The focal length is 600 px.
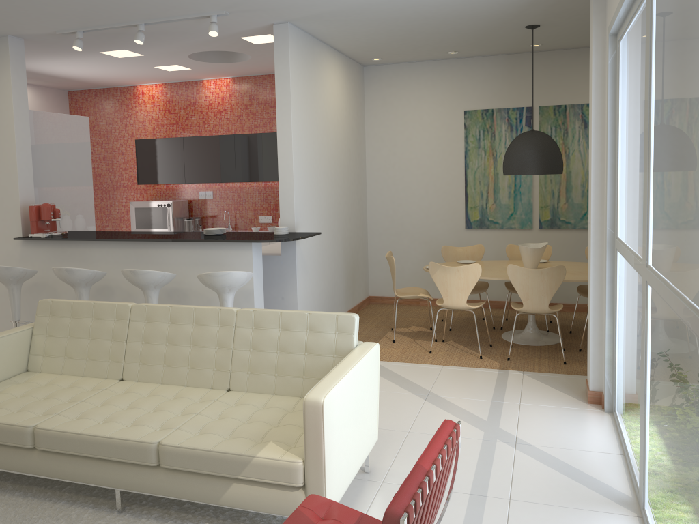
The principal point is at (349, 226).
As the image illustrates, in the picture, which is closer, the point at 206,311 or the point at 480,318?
the point at 206,311

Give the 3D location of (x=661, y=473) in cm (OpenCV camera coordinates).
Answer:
(134, 106, 259)

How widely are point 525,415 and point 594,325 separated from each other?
0.84 meters

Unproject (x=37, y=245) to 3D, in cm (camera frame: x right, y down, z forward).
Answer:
(-311, 20, 601)

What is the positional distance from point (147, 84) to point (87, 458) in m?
6.98

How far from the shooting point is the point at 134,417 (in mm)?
3330

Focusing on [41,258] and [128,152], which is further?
[128,152]

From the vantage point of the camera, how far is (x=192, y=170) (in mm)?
8541

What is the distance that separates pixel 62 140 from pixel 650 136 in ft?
20.1

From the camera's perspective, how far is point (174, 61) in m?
7.43

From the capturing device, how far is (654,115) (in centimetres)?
277

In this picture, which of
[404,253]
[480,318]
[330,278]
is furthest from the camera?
[404,253]

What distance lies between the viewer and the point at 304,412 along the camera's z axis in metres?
2.75

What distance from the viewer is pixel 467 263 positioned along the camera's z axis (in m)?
6.79

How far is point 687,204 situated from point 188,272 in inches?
170

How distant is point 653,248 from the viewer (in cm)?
279

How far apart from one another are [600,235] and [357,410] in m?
2.33

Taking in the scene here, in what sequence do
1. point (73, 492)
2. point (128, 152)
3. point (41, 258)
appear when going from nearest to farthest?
point (73, 492) → point (41, 258) → point (128, 152)

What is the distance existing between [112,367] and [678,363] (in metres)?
3.29

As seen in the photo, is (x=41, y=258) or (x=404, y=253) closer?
(x=41, y=258)

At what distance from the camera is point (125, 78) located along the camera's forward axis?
8515mm

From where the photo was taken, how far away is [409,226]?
8015 millimetres

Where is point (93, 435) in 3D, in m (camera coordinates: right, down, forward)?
(-1.32, 1.08, 3.12)
